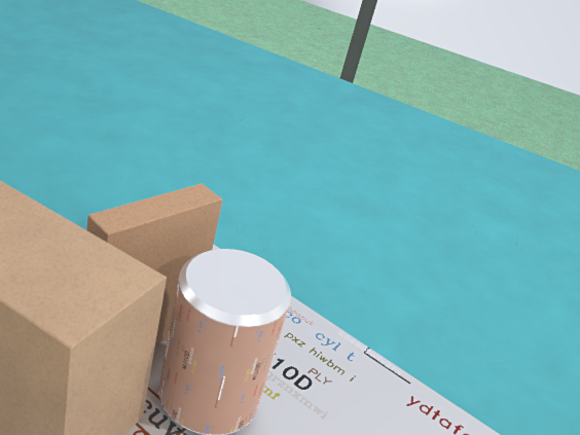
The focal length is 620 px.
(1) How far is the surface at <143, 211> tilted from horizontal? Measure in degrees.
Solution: ~0°
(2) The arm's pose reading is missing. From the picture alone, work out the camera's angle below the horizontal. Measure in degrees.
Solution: ~31°
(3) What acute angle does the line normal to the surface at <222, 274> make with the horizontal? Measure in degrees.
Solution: ~90°
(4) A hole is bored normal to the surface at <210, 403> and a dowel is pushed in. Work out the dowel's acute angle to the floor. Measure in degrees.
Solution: ~0°
